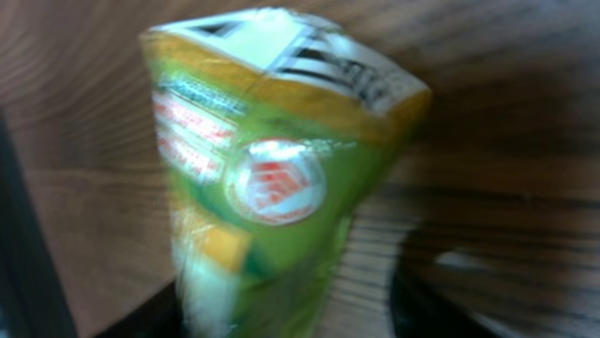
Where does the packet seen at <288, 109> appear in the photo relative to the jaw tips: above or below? above
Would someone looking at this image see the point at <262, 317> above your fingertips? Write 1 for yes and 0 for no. 0
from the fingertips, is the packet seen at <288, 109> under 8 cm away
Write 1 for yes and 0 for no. 1
